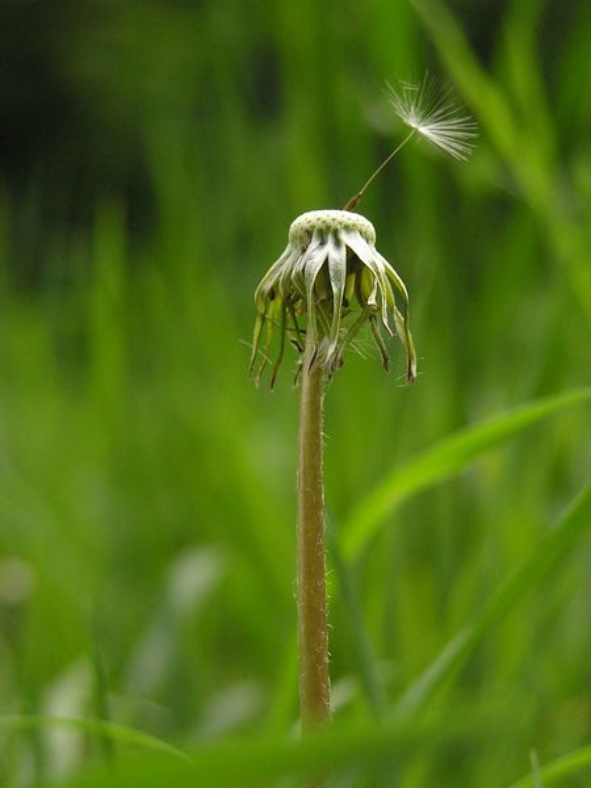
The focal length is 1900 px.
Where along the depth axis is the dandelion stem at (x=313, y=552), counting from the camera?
15.5 cm
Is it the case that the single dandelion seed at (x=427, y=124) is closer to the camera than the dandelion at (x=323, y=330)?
no
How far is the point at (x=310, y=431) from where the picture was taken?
15.6 cm
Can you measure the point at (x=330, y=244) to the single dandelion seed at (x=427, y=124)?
4.6 cm
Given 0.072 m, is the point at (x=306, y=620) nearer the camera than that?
no
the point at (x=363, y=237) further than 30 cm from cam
no
